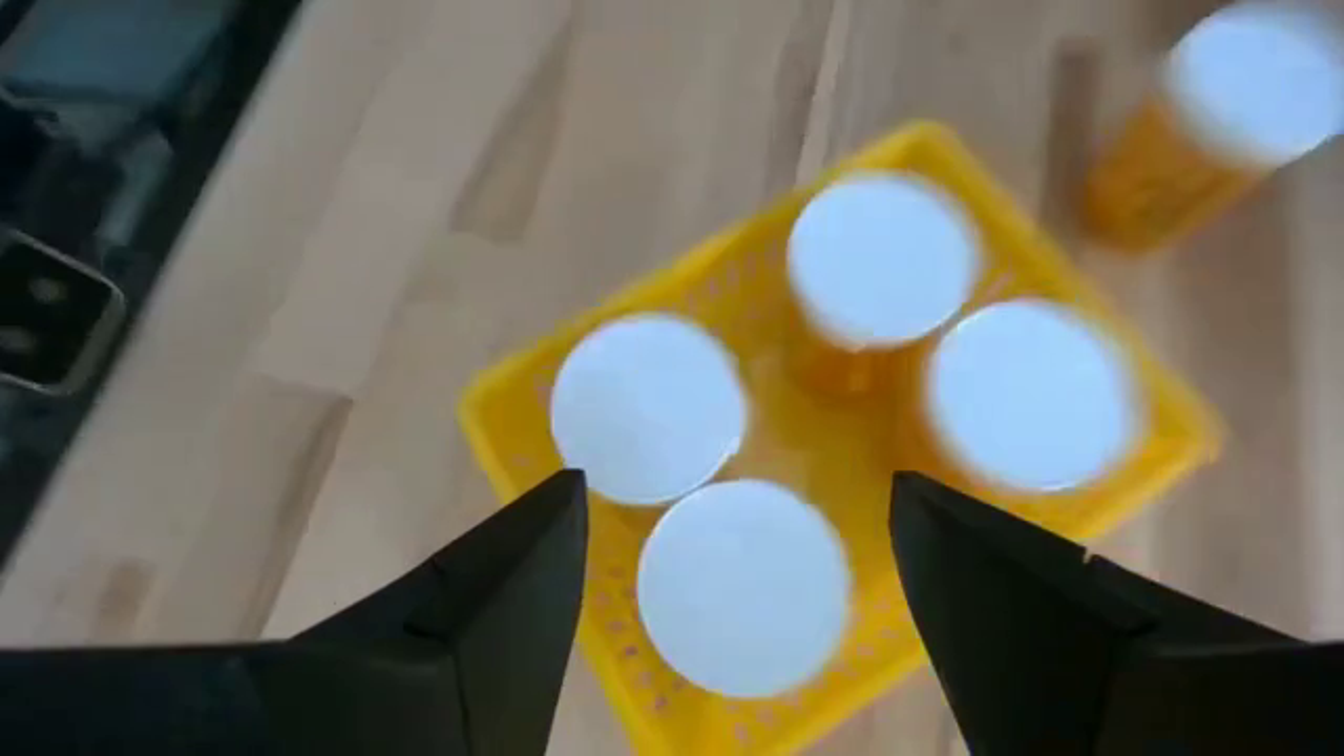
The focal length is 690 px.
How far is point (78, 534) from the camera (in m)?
0.224
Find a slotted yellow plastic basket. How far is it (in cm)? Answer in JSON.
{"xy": [828, 448], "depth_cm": 21.5}
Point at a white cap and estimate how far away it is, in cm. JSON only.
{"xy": [744, 565], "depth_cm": 14.2}
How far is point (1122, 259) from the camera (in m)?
0.231
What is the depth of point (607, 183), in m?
0.254
